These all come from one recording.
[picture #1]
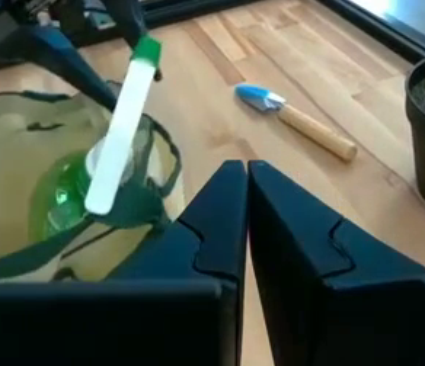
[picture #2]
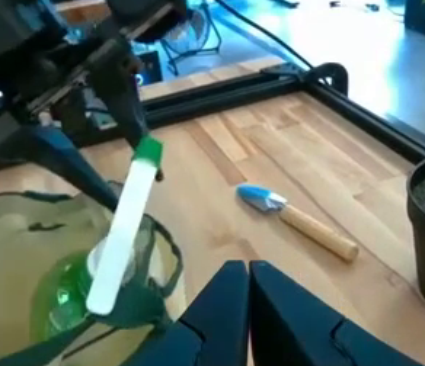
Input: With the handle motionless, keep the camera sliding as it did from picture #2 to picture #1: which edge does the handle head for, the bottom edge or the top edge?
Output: The top edge.
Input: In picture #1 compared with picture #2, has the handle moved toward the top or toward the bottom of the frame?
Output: Toward the top.
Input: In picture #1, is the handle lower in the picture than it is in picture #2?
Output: No.
